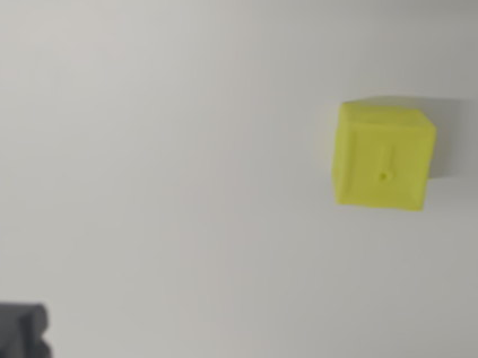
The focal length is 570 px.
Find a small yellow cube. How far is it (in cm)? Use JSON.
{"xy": [384, 142], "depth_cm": 34.9}
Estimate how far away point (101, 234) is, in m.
0.426
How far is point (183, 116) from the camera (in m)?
0.397
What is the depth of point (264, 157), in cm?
40.5
